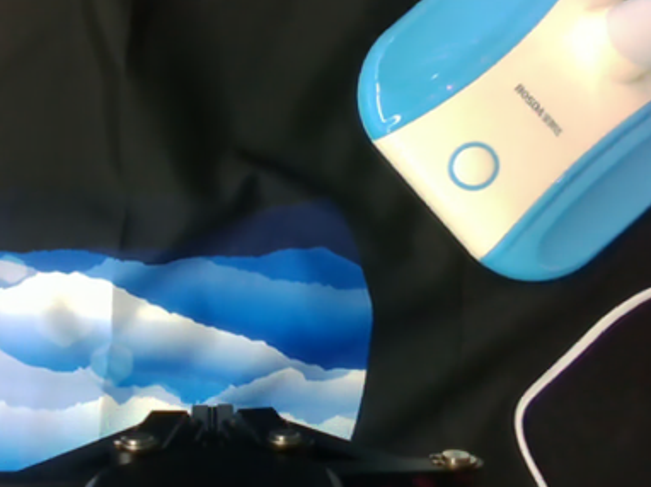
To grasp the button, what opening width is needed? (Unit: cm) 2.6cm
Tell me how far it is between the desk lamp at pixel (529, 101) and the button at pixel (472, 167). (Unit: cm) 4.6cm
